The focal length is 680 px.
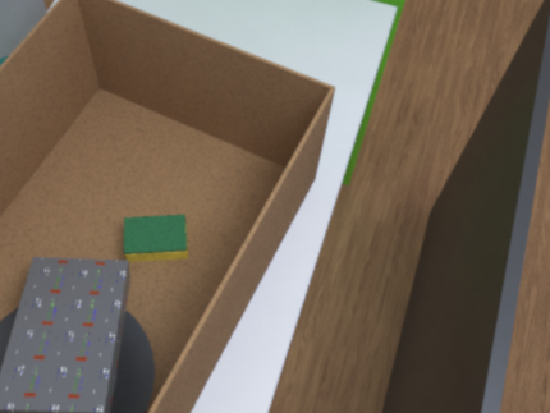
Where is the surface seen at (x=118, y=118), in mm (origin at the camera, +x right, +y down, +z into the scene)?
(-257, -145, 1112)

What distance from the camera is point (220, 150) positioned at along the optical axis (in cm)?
109.3

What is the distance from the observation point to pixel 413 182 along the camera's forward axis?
1.859m

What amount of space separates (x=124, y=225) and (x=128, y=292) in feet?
0.325

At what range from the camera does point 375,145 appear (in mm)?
1913

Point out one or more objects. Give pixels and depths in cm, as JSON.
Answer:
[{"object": "box", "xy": [64, 345], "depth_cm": 82.7}, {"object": "sponge", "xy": [155, 238], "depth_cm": 97.0}]

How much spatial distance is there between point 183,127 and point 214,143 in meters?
0.060

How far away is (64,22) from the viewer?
96.6 cm

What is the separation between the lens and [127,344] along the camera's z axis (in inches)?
35.82

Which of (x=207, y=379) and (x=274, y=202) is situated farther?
(x=207, y=379)

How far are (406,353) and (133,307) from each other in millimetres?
720

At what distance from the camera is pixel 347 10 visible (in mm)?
1269

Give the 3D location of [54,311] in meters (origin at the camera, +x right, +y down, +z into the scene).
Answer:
(-0.285, 0.135, 0.862)

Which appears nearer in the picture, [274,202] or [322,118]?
[274,202]

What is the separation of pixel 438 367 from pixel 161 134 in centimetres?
58.0

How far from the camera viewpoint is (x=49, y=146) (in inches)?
41.73

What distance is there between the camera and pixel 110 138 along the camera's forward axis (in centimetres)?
109.1
